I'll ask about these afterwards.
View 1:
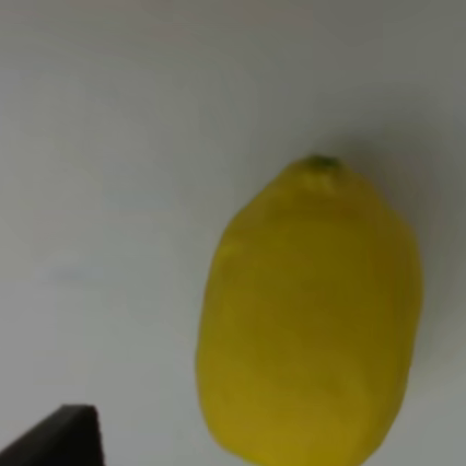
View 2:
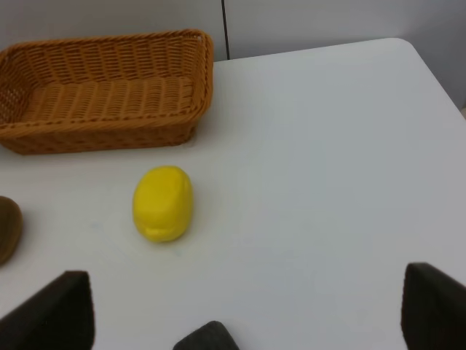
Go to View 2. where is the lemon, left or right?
left
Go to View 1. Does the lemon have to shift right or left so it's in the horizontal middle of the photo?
left
